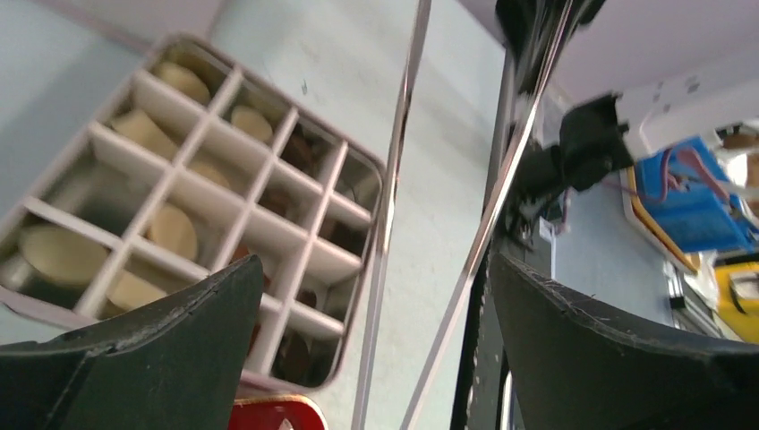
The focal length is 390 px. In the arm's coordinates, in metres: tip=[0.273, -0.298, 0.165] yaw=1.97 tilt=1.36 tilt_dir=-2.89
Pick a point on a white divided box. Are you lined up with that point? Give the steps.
White divided box: at (272, 199)
Going straight down, the gripper lands at: (276, 306)
Gap right in the image ≈ -0.003 m
Gap up in the image ≈ 0.081 m
Image right, in the arm's axes = (cos(yaw), sin(yaw)) = (cos(1.97), sin(1.97)) = (-0.389, 0.921)
Image up, in the arm's axes = (-sin(yaw), cos(yaw)) = (-0.921, -0.389)
Move = gap right × image right + gap up × image up = -0.003 × (-0.389, 0.921) + 0.081 × (-0.921, -0.389) = (-0.073, -0.034) m
New position = tip + move = (0.273, -0.298) + (-0.073, -0.034) = (0.200, -0.332) m
Distance to move = √((-0.073)² + (-0.034)²) = 0.081 m
Lined up (within 0.02 m)? 0.081 ≥ 0.02, so no
